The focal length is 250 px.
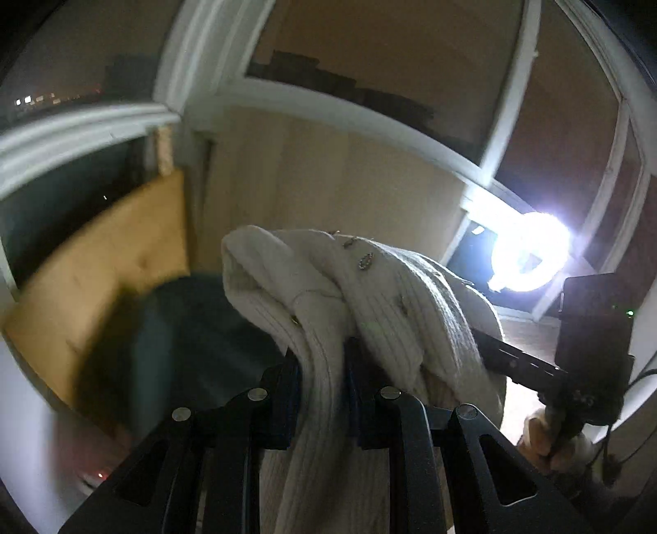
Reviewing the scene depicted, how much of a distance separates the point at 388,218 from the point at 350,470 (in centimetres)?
51.5

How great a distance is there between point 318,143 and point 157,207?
31.6cm

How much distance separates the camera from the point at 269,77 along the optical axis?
0.39 m

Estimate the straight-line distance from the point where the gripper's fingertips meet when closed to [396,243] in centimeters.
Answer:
47.9

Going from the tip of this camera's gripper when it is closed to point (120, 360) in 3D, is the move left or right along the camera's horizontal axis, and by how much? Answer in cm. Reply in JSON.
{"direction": "left", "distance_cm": 22.8}

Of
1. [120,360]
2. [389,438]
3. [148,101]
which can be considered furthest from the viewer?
[148,101]

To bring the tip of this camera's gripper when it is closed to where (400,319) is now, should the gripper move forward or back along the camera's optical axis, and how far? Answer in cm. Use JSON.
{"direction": "back", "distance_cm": 2.5}

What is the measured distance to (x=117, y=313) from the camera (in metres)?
0.26

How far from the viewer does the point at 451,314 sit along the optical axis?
10.9 centimetres

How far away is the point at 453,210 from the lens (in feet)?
1.82

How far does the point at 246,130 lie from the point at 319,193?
0.19m

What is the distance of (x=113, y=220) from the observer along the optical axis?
0.24 m

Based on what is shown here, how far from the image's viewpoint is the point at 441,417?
68mm

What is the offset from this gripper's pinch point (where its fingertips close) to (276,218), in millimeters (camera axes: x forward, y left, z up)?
(362, 95, 155)

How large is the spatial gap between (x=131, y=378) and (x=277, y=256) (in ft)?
0.76

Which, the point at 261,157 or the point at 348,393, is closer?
the point at 348,393

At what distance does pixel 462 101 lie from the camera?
0.48 metres

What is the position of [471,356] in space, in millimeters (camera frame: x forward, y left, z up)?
(99, -68, -36)

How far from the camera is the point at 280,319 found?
0.350 ft

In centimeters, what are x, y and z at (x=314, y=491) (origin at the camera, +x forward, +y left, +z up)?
(7.0, 0.4, -7.9)

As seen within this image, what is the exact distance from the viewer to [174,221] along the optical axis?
0.42 meters

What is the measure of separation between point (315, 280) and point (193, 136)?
0.49 meters

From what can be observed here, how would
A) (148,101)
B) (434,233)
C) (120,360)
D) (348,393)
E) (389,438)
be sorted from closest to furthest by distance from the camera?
(389,438) → (348,393) → (120,360) → (148,101) → (434,233)

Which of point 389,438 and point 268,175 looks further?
point 268,175

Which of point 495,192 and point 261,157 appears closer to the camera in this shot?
point 261,157

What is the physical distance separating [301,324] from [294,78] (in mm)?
533

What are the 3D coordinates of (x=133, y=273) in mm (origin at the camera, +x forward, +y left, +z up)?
(301, 283, 9)
